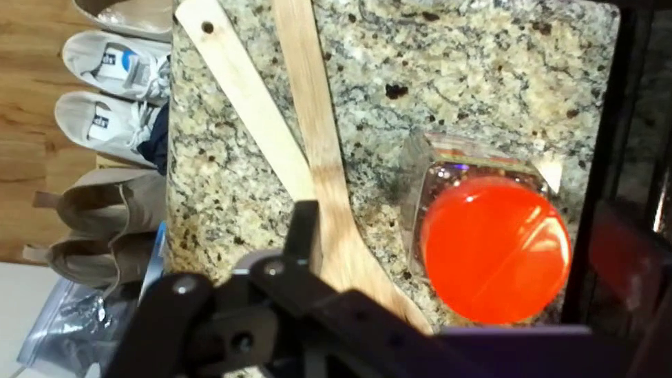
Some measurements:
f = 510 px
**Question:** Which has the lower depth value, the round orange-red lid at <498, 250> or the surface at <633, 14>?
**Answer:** The round orange-red lid at <498, 250>.

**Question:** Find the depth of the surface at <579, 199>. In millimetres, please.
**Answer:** 325 mm.

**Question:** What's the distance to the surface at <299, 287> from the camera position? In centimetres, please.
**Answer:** 10.9 cm.

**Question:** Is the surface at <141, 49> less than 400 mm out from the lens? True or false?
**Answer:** False.

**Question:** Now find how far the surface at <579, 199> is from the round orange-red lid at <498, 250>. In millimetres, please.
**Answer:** 174 mm.

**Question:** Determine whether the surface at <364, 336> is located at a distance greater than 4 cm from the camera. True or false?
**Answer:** True.

